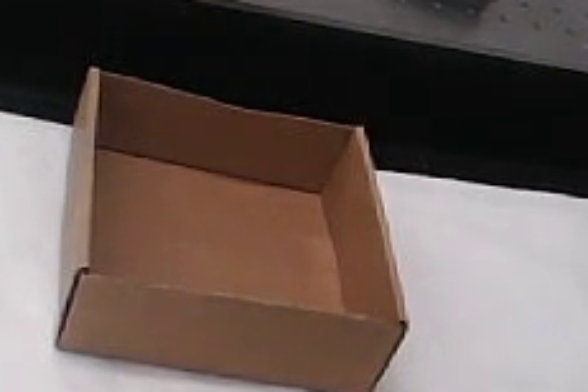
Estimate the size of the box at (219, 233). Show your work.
Actual span ≈ 15.9 cm
Endpoints: (64, 207), (395, 264)
Apparent span = √((395 − 64)² + (264 − 207)²) = 336 px
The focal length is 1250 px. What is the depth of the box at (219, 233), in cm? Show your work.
Distance from the camera = focal length × actual span / apparent span = 1250 × 15.9 / 336 = 59.2 cm
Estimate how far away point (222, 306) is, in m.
0.544
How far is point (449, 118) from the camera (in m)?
0.801
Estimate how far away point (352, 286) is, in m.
0.631
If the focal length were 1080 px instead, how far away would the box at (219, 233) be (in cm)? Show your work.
Distance from the camera = focal length × actual span / apparent span = 1080 × 15.9 / 336 = 51.1 cm
